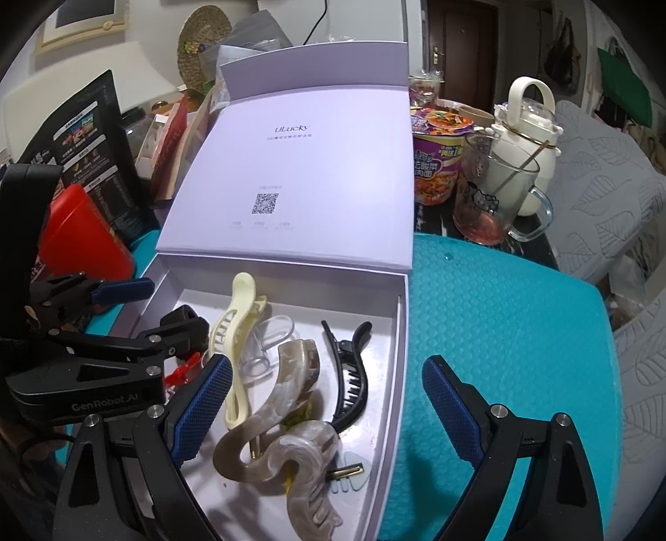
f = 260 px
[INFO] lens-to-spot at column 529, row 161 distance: 0.185 m
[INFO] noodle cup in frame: Yes
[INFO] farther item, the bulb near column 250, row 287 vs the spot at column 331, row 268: Can't see any bulb
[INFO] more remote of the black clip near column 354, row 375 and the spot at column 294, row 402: The black clip near column 354, row 375
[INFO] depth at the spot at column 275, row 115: 0.222 m
